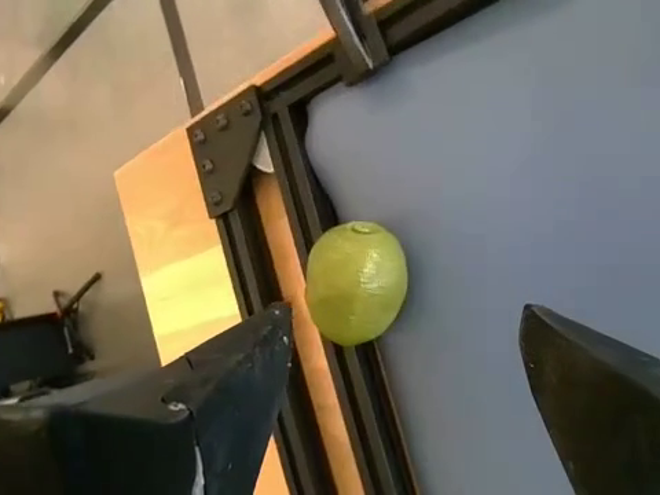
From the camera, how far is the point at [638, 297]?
~17.3 centimetres.
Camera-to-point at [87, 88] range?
~198.3 centimetres.
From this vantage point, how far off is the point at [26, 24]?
~223.5 centimetres.
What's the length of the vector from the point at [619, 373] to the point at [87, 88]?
~231.3 centimetres.
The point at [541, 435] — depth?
~19.8 centimetres.
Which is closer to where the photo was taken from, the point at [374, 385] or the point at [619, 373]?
The point at [619, 373].
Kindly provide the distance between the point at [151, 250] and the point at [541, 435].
~29.6 centimetres.
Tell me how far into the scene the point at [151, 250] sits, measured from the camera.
~35.5 centimetres.
